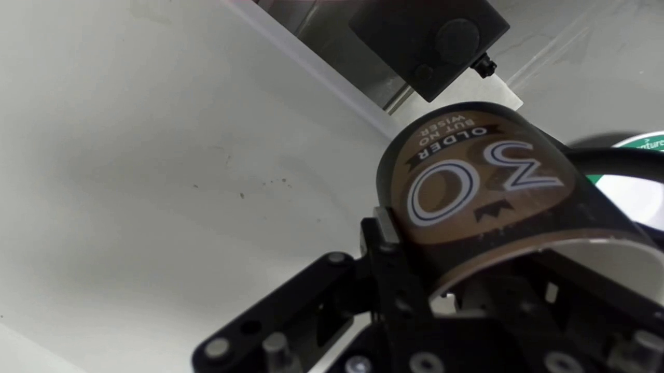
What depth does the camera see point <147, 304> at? 39.8 centimetres
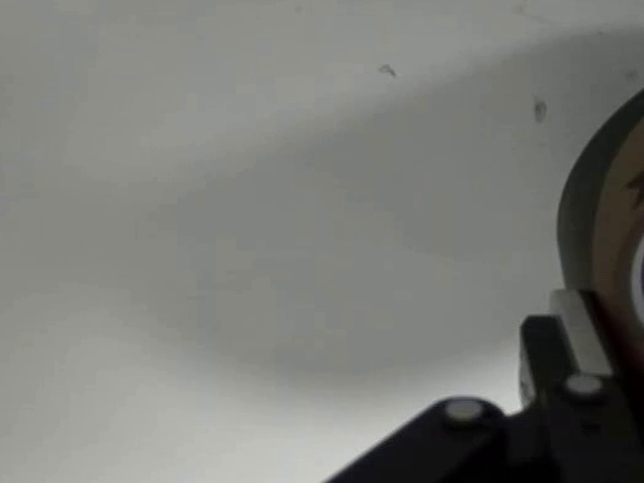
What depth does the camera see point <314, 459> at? 31.4 centimetres
